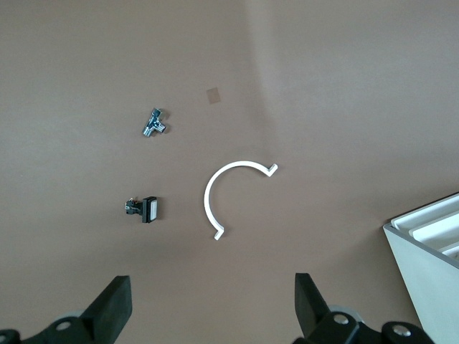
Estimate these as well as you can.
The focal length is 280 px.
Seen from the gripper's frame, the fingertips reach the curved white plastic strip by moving 2 cm right, 5 cm up and 42 cm forward.
